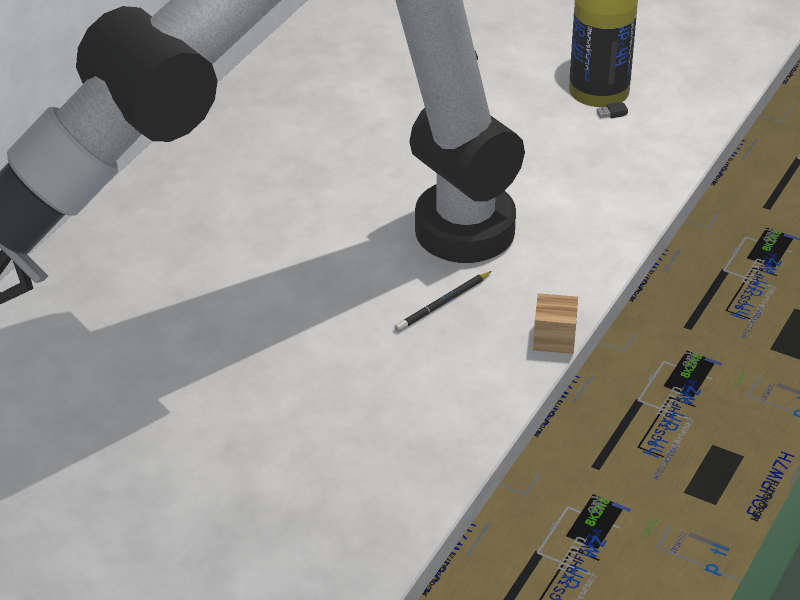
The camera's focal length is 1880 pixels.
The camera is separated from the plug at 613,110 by 6.7 ft.
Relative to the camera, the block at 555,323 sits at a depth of 5.7 ft.
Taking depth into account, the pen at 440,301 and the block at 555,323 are 0.4 ft apart.
